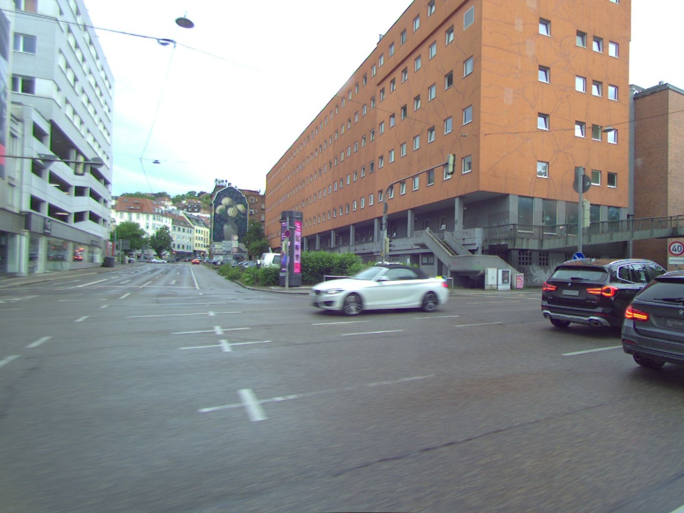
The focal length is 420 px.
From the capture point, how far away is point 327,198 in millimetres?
68524

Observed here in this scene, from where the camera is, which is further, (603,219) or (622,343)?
(603,219)

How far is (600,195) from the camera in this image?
37.5 meters

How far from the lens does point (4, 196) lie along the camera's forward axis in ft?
98.9

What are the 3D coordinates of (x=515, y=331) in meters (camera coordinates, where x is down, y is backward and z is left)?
(1.55, -8.83, -3.73)

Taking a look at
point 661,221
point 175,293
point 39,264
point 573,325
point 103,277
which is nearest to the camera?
point 573,325

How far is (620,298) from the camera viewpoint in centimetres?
504

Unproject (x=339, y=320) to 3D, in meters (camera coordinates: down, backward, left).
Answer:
(1.47, -10.08, 0.05)

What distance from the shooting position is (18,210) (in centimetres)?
3269

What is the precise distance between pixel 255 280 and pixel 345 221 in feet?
107

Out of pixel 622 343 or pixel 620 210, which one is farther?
pixel 620 210

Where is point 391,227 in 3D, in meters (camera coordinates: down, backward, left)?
(-3.67, -54.14, -6.47)

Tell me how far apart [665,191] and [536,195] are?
16783mm

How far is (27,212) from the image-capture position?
3304cm

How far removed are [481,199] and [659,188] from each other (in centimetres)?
1942

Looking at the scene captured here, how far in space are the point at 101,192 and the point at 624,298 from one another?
6787 centimetres

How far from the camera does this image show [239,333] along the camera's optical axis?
8150 mm

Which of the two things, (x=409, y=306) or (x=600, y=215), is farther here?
(x=600, y=215)

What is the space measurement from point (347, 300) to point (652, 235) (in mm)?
42453

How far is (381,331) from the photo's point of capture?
8618mm

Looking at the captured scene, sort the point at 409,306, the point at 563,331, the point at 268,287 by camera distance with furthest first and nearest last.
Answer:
1. the point at 268,287
2. the point at 409,306
3. the point at 563,331

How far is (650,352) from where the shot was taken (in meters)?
4.75

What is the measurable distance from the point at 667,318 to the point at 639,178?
47.1m
